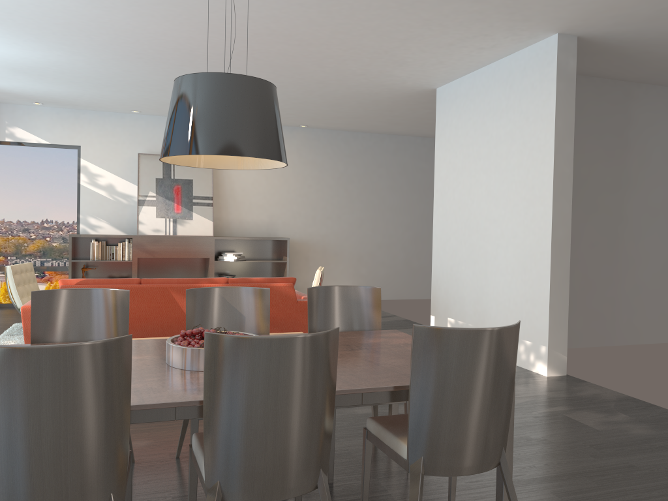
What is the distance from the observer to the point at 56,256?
365 inches

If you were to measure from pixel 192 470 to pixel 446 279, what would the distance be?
5.16 metres

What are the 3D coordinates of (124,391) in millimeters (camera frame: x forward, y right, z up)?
(1826, -662, -462)

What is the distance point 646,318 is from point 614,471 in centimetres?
447

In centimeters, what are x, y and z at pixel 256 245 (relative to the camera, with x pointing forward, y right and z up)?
(1007, -135, 0)

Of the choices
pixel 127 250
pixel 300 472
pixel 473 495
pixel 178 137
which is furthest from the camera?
pixel 127 250

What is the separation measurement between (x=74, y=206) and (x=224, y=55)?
15.1 feet

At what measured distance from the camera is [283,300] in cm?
543

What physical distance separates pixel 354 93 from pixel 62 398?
6.64m

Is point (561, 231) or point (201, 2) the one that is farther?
point (561, 231)

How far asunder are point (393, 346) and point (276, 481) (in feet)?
3.99

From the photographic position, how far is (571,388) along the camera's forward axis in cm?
495

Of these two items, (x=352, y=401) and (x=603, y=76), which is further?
(x=603, y=76)

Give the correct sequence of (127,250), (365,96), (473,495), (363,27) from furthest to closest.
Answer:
1. (127,250)
2. (365,96)
3. (363,27)
4. (473,495)

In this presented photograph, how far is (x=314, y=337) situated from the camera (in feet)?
6.29

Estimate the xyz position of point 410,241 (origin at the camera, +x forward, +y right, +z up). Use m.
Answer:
(11.19, 1.48, 0.09)

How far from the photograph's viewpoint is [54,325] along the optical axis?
9.97ft

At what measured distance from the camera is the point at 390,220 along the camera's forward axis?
1104cm

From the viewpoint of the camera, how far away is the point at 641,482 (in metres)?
3.09

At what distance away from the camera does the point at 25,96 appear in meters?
8.34

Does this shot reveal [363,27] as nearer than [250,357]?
No

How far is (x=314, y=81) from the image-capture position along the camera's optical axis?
7.15m

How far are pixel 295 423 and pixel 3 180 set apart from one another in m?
8.79
